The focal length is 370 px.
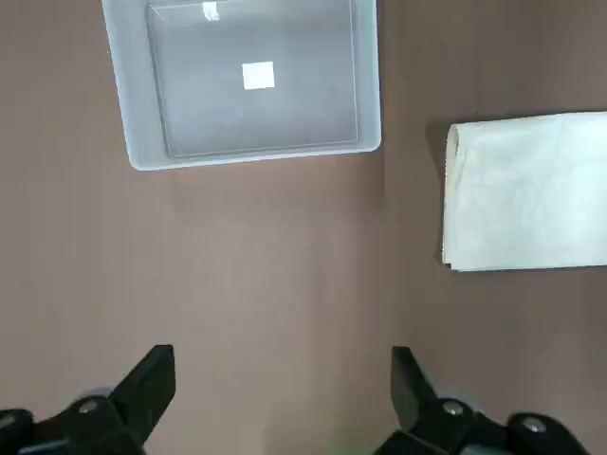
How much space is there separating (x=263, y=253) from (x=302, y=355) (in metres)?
0.190

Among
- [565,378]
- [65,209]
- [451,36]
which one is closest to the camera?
[451,36]

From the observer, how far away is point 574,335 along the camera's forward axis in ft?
2.022

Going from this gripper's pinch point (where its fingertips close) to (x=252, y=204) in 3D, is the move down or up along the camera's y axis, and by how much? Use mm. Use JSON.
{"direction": "up", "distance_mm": 96}

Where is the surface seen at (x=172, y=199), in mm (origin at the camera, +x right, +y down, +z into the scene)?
(-210, -53, 579)

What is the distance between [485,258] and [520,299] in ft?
0.338

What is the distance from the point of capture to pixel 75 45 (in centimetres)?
53.7

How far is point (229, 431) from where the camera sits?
25.87 inches

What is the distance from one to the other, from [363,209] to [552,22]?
14.95 inches

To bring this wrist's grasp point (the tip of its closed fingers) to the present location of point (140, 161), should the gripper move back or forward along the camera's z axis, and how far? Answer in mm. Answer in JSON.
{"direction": "forward", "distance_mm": 330}

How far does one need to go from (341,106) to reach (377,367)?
434 mm

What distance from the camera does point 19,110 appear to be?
1.817ft

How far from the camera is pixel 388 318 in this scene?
2.012 feet

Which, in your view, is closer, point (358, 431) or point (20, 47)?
point (20, 47)

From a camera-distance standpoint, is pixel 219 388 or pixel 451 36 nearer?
pixel 451 36

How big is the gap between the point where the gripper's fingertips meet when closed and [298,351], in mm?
494

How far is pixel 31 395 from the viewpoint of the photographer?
64.7 centimetres

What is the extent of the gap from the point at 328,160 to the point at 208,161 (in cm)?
18.5

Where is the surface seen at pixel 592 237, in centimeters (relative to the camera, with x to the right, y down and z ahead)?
(44.4, 0.7, 56.4)

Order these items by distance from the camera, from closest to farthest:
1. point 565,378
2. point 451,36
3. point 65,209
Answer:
point 451,36
point 65,209
point 565,378

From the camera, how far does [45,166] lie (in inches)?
22.44

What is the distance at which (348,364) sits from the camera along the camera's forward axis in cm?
63.0

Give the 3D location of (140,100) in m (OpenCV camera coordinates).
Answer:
(-0.227, -0.184, 0.506)

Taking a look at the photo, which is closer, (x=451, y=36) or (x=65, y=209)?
(x=451, y=36)

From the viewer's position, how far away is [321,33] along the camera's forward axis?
1.754ft

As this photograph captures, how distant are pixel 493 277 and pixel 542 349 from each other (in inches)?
6.26

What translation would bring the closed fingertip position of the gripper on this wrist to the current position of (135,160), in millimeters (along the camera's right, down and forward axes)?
(-213, -144, 320)
